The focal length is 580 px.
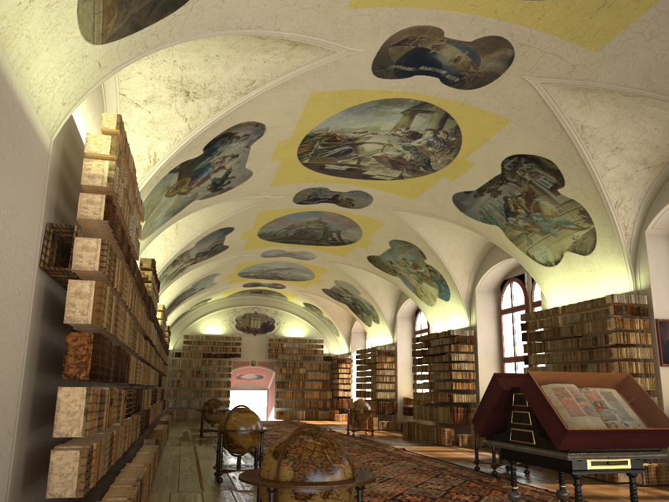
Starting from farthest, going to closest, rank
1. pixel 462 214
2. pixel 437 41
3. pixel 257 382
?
pixel 257 382 → pixel 462 214 → pixel 437 41

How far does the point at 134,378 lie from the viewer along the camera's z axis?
10.7 metres

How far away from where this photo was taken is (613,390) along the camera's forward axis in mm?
5984

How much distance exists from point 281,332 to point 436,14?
28848 millimetres

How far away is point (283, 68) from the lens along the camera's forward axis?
9743mm

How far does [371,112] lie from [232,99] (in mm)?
3332

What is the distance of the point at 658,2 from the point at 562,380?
5.86 metres

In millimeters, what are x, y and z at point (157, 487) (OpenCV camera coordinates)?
(-3206, 4075, 10510)

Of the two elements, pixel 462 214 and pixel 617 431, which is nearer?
pixel 617 431

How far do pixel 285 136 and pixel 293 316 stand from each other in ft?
81.3

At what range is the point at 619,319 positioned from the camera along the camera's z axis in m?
12.2

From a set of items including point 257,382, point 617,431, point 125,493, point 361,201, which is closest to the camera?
point 617,431

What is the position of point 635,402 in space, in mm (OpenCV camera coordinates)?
(3047, 1421, 5867)

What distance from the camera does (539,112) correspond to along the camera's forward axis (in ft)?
37.3

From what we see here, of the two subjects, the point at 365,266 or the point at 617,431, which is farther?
the point at 365,266

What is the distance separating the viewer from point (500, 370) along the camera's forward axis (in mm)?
19888

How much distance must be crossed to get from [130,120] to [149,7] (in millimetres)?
4081

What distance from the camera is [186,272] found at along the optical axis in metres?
22.1

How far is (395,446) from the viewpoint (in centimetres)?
1890

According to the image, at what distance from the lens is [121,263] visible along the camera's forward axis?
299 inches

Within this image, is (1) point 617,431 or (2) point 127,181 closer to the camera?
(1) point 617,431

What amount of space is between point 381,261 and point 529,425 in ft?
55.5

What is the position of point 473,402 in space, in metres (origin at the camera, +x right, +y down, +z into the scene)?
(4.65, 4.68, 19.41)
